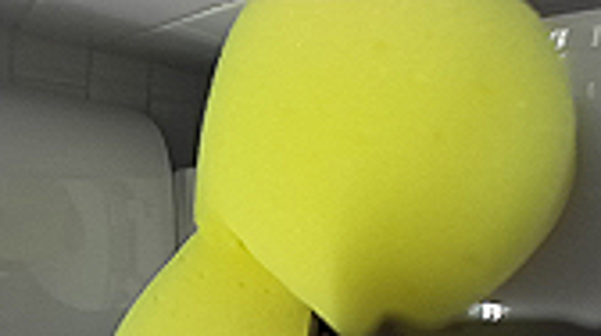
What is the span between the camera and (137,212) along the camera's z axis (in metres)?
0.33

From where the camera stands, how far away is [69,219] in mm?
288

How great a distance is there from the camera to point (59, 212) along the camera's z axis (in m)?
0.28

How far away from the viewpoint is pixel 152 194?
1.110 feet

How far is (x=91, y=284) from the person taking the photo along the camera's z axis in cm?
30.0

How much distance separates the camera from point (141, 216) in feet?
1.08

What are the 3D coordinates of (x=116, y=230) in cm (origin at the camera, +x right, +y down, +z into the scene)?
(-17.7, 6.0, 31.3)

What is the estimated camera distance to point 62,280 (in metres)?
0.28

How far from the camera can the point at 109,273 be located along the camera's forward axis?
1.017ft

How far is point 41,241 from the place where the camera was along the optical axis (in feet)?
0.90

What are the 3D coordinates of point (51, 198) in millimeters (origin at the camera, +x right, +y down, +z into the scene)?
(-217, 25, 280)
